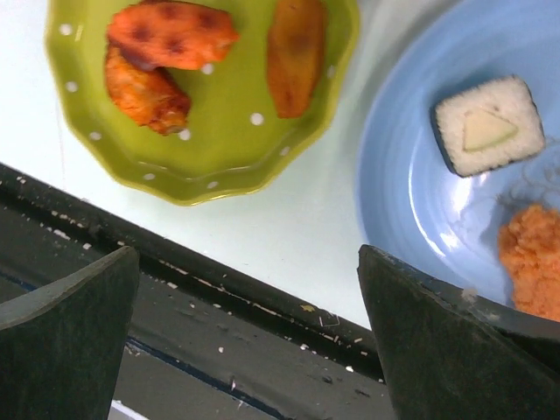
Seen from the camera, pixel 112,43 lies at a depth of 21.3 centimetres.
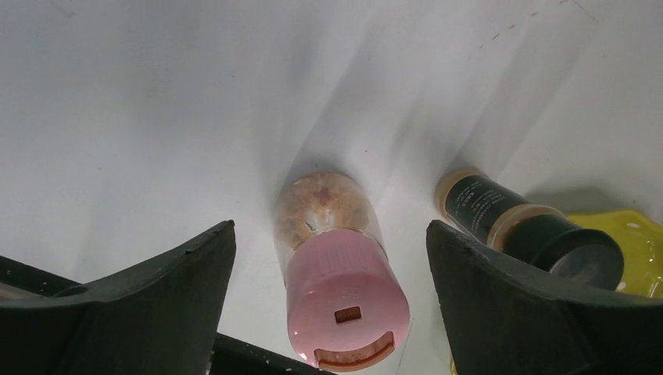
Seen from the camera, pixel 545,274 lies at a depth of 8.9 centimetres.
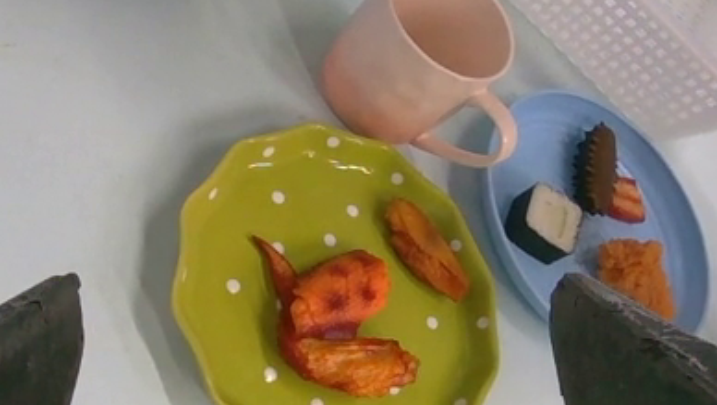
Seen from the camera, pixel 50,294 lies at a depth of 13.2 centimetres.
